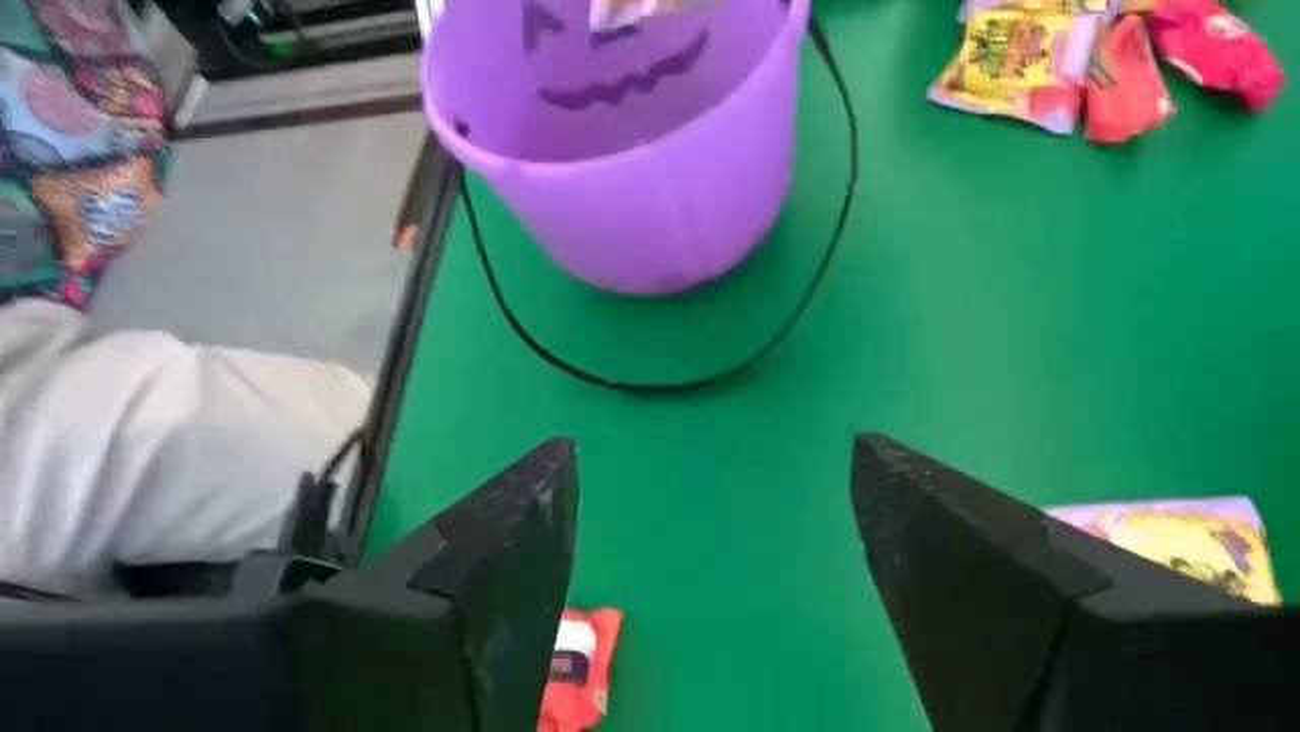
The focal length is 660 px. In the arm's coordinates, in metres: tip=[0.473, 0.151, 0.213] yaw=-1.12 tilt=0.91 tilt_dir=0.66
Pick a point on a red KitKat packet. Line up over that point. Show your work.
Red KitKat packet: pixel (575, 700)
Spot straight below the gripper: (793, 636)
Offset right in the image ≈ -0.089 m
Offset up in the image ≈ -0.025 m
Image right, in the arm's axes = (cos(yaw), sin(yaw)) = (cos(-1.12), sin(-1.12)) = (0.436, -0.900)
Image up, in the arm's axes = (-sin(yaw), cos(yaw)) = (0.900, 0.436)
Move = offset right × image right + offset up × image up = -0.089 × (0.436, -0.900) + (-0.025) × (0.900, 0.436) = (-0.061, 0.069) m
New position = tip + move = (0.473, 0.151) + (-0.061, 0.069) = (0.412, 0.220) m
Distance to move = √((-0.061)² + 0.069²) = 0.092 m
Lined up before moving (within 0.02 m)? 0.092 ≥ 0.02, so no
